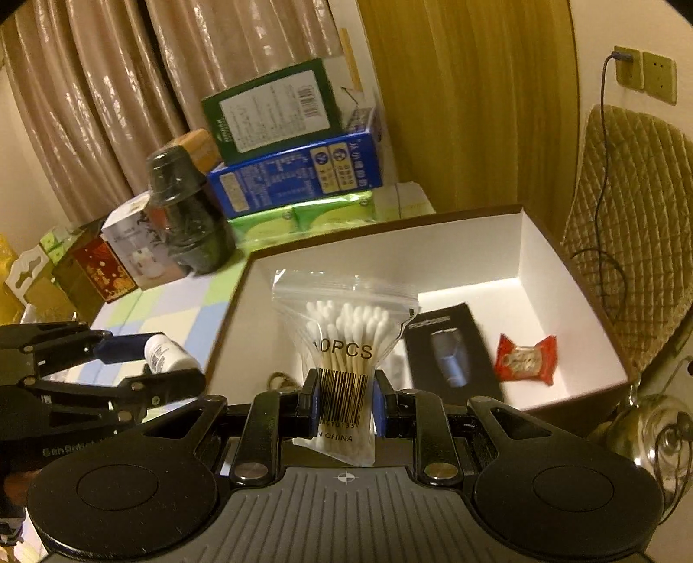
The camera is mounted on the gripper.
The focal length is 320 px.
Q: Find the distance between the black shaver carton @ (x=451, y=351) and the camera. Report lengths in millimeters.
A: Somewhere near 287 millimeters.
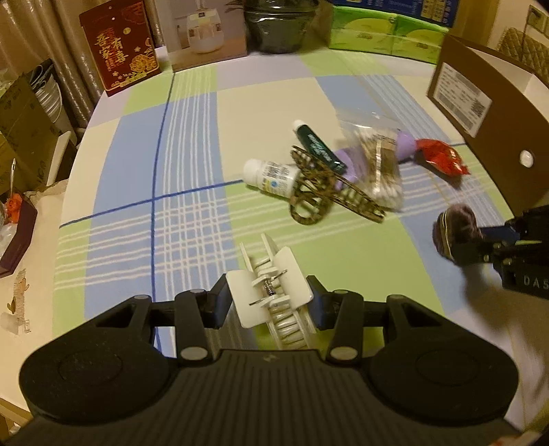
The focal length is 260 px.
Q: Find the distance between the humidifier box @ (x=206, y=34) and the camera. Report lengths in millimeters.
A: Somewhere near 311 millimeters.
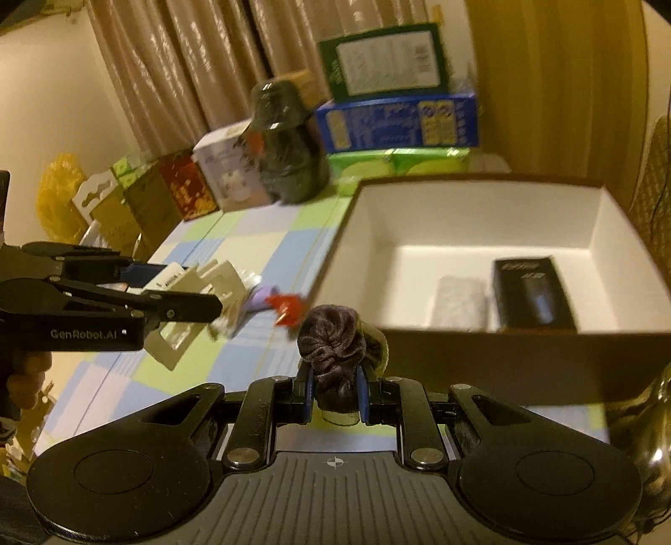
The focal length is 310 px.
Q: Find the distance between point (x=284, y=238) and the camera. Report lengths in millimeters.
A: Somewhere near 536 millimeters.
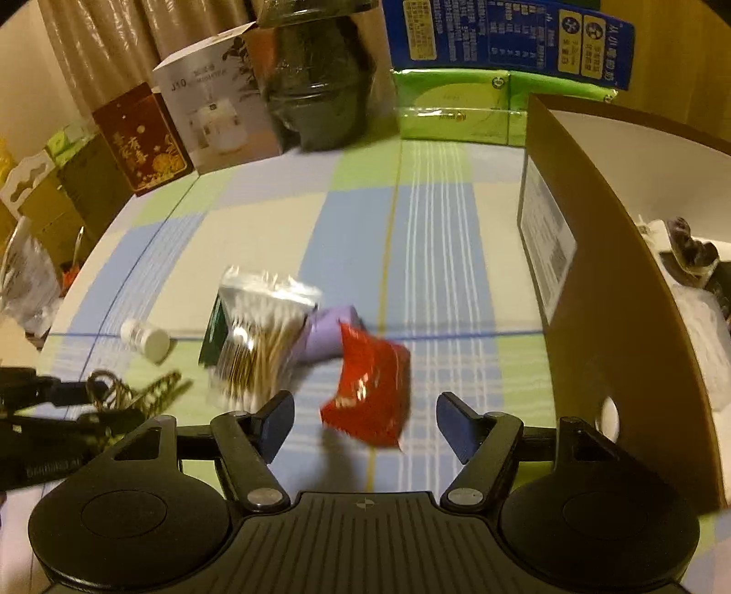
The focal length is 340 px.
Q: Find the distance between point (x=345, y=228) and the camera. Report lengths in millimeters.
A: Somewhere near 282 millimeters.
